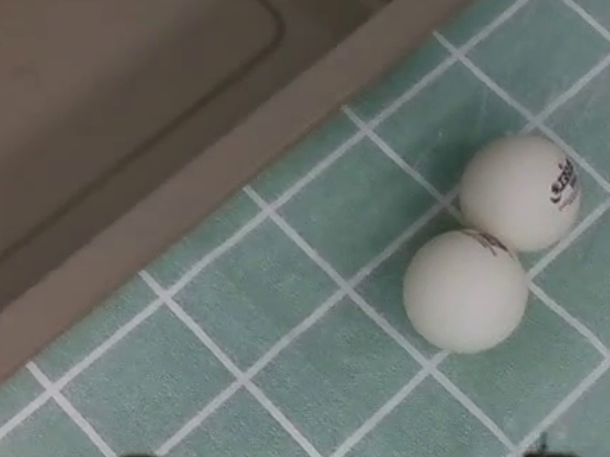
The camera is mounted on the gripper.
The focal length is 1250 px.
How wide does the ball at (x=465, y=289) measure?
1.5 in

